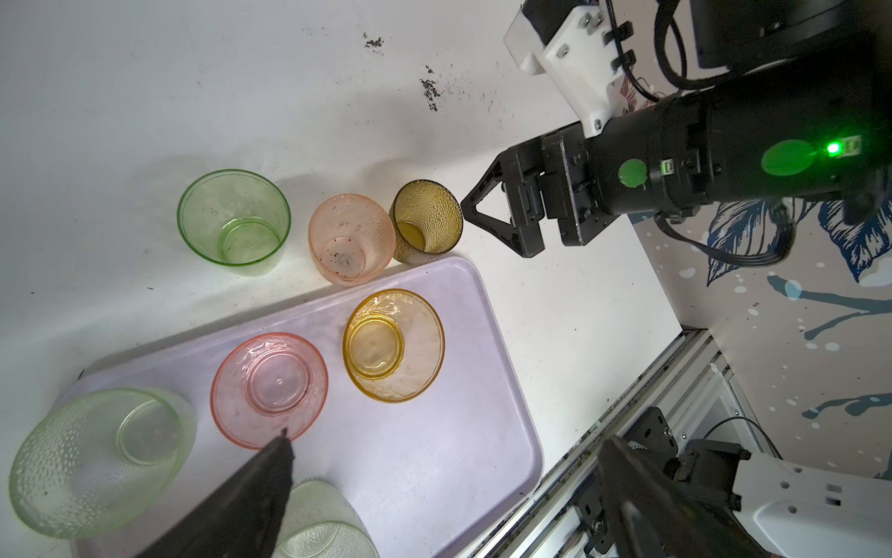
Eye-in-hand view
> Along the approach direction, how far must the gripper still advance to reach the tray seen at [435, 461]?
15.1 cm.
